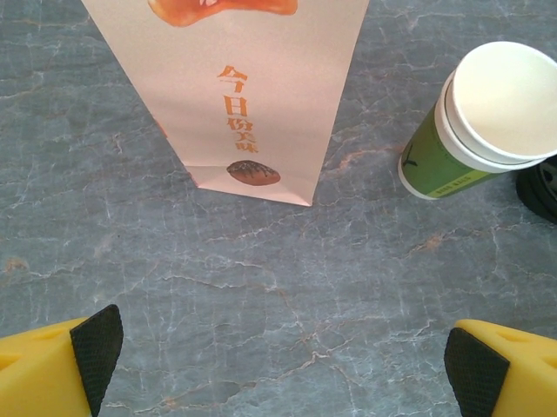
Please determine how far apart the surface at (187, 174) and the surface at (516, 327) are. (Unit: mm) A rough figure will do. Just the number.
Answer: 333
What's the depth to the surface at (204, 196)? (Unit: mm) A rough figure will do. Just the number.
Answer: 325
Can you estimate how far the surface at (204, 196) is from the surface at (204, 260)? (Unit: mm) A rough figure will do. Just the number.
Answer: 60
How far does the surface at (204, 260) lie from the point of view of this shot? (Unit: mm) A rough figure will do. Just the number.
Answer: 308
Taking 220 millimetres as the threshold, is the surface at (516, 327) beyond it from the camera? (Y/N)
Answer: Y
